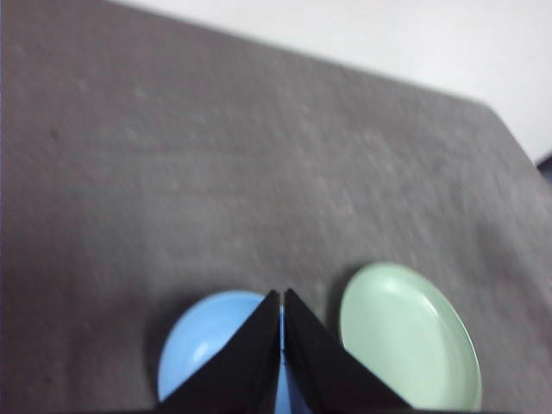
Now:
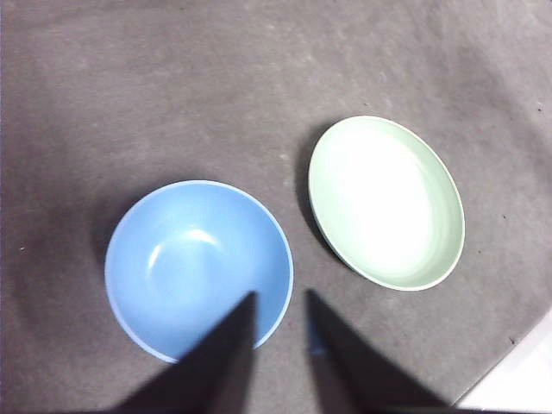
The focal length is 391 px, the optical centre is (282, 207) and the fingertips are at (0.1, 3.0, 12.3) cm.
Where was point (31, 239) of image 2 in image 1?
[96, 320]
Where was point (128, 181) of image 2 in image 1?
[187, 284]
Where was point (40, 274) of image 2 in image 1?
[95, 353]
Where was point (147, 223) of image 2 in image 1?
[200, 327]
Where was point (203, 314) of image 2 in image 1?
out of view
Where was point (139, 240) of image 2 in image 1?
[191, 340]
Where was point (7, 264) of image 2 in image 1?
[70, 337]
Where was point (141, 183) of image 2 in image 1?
[197, 287]
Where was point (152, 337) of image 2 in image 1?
out of view
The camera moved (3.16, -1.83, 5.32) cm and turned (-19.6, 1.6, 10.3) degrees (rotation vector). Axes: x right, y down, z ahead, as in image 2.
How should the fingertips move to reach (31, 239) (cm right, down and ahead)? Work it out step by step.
Same point in image 1: (96, 320)
Lens distortion: small
Without the rotation = (96, 320) rotated by (19.6, -1.6, -10.3) degrees = (103, 215)
Disparity in x = 103 − 31 = 72 px
Pixels from centre = 103 − 282 = -179 px
Depth = (focal length × move right − pixels from centre × move ahead) / disparity = (391 × 3.16 − (-179) × 5.32) / 72 = (1235.56 − (-952.28)) / 72 = 2187.84 / 72 = 30.4 cm
Right of the camera = (x − centre x) × depth / focal length = (31 − 282) × 30.4 / 391 = -19.5 cm
Down from the camera = (y − centre y) × depth / focal length = (239 − 207) × 30.4 / 391 = 2.5 cm
From the fingertips = (right, down, depth) − fingertips = (-19.5, 2.5, 30.4) − (0.1, 3.0, 12.3) = (-19.6, -0.5, 18.1) cm
Between the fingers? no
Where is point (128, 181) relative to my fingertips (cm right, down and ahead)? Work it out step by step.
Same point in image 1: (187, 284)
Lens distortion: small
Without the rotation = (187, 284) rotated by (19.6, -1.6, -10.3) degrees = (180, 166)
Disparity in x = 180 − 128 = 52 px
Pixels from centre = 180 − 282 = -102 px
Depth = (focal length × move right − pixels from centre × move ahead) / disparity = (391 × 3.16 − (-102) × 5.32) / 52 = (1235.56 − (-542.64)) / 52 = 1778.2 / 52 = 34.2 cm
Right of the camera = (x − centre x) × depth / focal length = (128 − 282) × 34.2 / 391 = -13.5 cm
Down from the camera = (y − centre y) × depth / focal length = (181 − 207) × 34.2 / 391 = -2.3 cm
From the fingertips = (right, down, depth) − fingertips = (-13.5, -2.3, 34.2) − (0.1, 3.0, 12.3) = (-13.6, -5.3, 21.9) cm
Between the fingers? no
